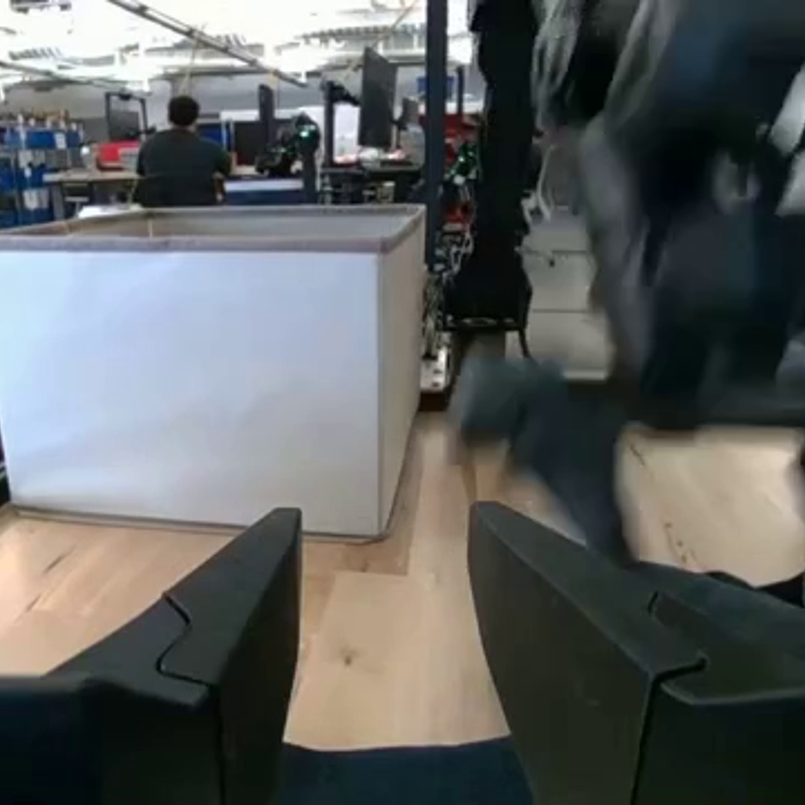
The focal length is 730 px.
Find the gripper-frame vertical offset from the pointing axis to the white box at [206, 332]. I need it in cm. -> Down: 5.9 centimeters.
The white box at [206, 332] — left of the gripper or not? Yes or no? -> Yes.
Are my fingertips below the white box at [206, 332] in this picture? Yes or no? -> Yes.
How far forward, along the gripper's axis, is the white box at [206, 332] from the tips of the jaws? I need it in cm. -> About 36.6 centimeters.
